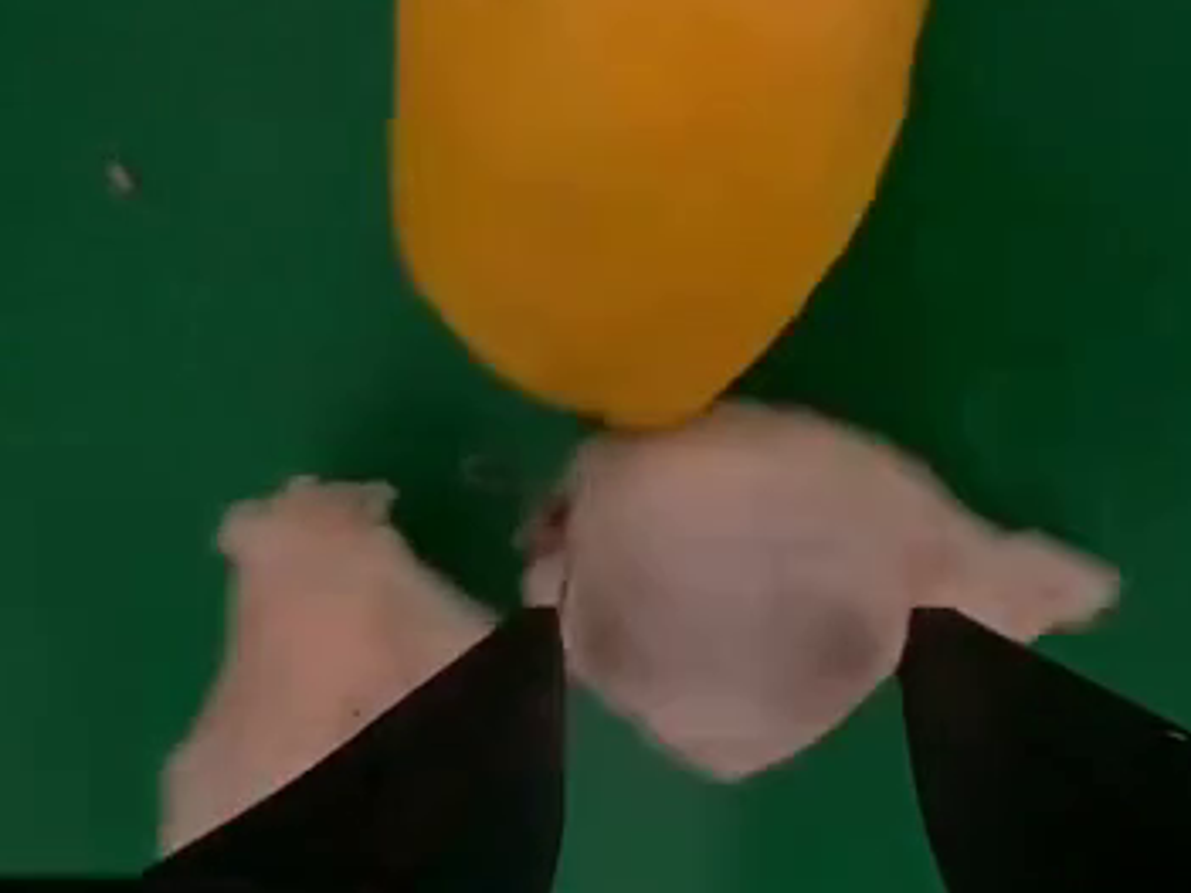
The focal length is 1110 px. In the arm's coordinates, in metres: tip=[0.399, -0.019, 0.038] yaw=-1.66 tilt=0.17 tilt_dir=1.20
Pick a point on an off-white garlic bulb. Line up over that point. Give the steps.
Off-white garlic bulb: at (714, 602)
Where the gripper would land: (749, 614)
Offset right in the image ~ -0.004 m
Offset up in the image ~ 0.002 m
Image right, in the arm's axes = (cos(yaw), sin(yaw)) = (cos(-1.66), sin(-1.66)) = (-0.089, -0.996)
Image up, in the arm's axes = (-sin(yaw), cos(yaw)) = (0.996, -0.089)
Move = offset right * image right + offset up * image up = -0.004 * (-0.089, -0.996) + 0.002 * (0.996, -0.089) = (0.002, 0.004) m
Goal = tip + move = (0.399, -0.019) + (0.002, 0.004) = (0.401, -0.015) m
Distance to move = sqrt(0.002**2 + 0.004**2) = 0.004 m
Lined up before moving (within 0.02 m)? 0.004 < 0.02, so yes
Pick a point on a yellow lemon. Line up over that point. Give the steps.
Yellow lemon: at (649, 123)
Where the gripper would land: (749, 614)
Offset right in the image ~ -0.008 m
Offset up in the image ~ 0.051 m
Image right, in the arm's axes = (cos(yaw), sin(yaw)) = (cos(-1.66), sin(-1.66)) = (-0.089, -0.996)
Image up, in the arm's axes = (-sin(yaw), cos(yaw)) = (0.996, -0.089)
Move = offset right * image right + offset up * image up = -0.008 * (-0.089, -0.996) + 0.051 * (0.996, -0.089) = (0.052, 0.003) m
Goal = tip + move = (0.399, -0.019) + (0.052, 0.003) = (0.451, -0.016) m
Distance to move = sqrt(0.052**2 + 0.003**2) = 0.052 m
Lined up before moving (within 0.02 m)? 0.052 >= 0.02, so no
